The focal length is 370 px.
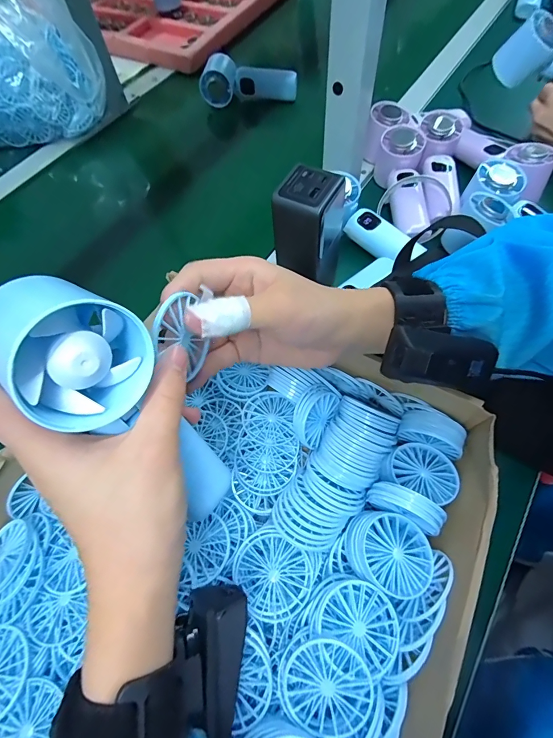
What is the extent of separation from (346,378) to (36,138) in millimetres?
634

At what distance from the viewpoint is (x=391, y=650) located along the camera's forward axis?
22.5cm

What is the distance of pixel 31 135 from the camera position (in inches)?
22.77

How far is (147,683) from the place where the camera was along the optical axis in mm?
153

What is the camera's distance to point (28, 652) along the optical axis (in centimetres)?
23.9

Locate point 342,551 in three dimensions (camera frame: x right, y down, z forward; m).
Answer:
(0.048, 0.132, 0.268)

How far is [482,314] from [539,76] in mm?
472

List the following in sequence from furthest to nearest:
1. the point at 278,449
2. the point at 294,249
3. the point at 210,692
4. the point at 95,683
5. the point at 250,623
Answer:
the point at 294,249 > the point at 278,449 > the point at 250,623 > the point at 210,692 > the point at 95,683

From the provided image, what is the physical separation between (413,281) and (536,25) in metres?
0.427

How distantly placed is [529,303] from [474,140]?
1.131ft

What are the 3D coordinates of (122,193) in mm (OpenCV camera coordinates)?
(-298, -339, 714)

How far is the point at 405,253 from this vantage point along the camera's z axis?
1.259 ft

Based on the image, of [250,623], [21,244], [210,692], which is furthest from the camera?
[21,244]

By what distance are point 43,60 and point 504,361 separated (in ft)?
2.392

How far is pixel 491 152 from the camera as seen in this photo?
473 mm

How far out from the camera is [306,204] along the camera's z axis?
11.92 inches

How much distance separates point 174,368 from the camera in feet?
0.605

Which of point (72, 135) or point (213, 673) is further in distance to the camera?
point (72, 135)

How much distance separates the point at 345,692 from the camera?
21.2 centimetres

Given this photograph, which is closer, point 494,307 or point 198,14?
point 494,307

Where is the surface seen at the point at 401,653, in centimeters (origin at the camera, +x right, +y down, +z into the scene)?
(7.6, 17.2, 22.4)

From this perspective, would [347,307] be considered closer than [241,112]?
Yes

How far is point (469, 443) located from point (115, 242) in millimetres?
752
